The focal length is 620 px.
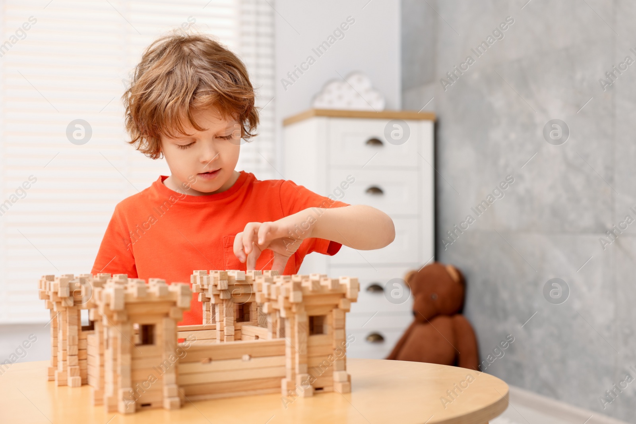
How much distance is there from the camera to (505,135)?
8.83ft

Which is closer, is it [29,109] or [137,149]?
[137,149]

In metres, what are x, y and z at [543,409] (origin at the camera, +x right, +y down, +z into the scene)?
(0.89, 0.78, 2.46)

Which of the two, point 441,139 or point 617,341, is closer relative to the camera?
point 617,341

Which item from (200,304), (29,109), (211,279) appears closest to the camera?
(211,279)

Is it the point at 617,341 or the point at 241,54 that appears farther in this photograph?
the point at 241,54

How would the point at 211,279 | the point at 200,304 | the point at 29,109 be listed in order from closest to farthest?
the point at 211,279 → the point at 200,304 → the point at 29,109

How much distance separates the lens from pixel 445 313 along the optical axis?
288 cm

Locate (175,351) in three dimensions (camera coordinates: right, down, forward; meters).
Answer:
(-0.16, 0.16, 0.71)

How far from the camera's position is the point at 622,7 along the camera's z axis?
2127 millimetres

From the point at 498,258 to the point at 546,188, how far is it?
0.41m

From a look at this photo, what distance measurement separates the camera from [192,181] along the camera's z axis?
128 cm

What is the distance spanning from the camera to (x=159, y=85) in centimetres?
123

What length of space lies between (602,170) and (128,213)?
5.38 ft

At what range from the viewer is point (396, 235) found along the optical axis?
3.07m

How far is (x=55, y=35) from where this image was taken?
2.99 m

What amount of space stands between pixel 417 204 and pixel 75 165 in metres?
1.66

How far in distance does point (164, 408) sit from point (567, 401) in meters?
2.07

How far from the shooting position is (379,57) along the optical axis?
3.51m

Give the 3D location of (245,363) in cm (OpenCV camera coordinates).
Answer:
(-9, 18, 75)

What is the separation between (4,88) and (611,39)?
2.60 meters

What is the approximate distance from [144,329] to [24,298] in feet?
8.15

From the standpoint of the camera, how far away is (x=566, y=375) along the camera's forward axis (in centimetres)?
237
